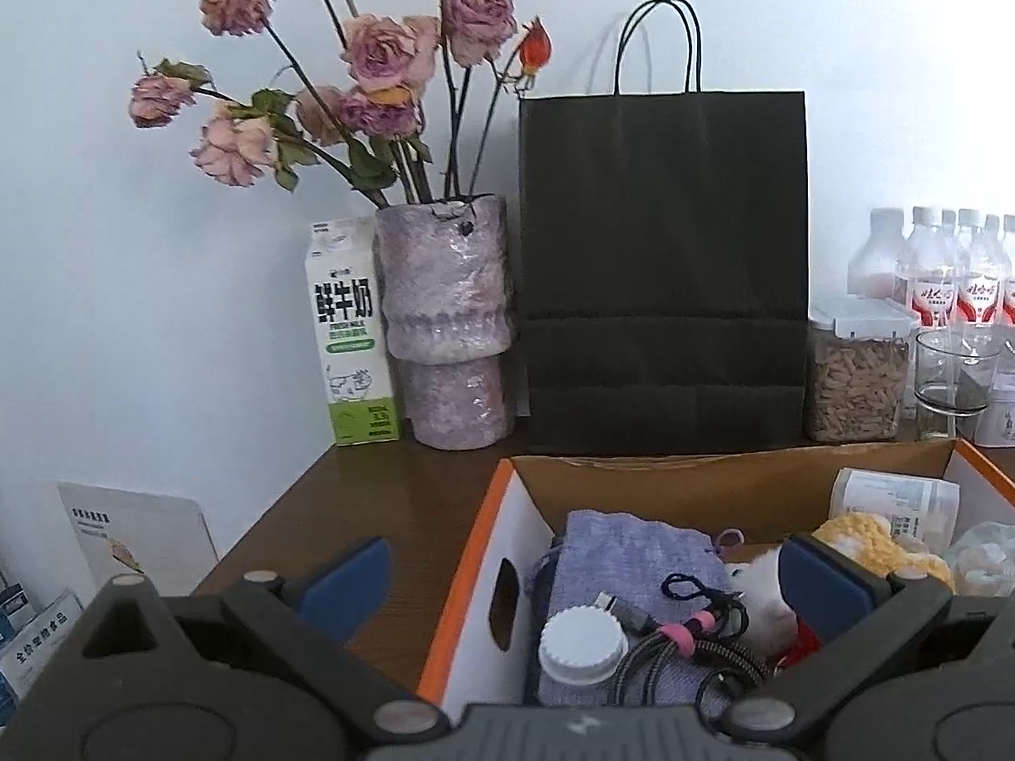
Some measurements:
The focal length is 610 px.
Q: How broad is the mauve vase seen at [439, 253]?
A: 119 mm
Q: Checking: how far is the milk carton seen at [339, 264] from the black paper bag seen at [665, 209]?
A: 317 mm
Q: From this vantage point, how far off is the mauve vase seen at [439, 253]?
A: 517 mm
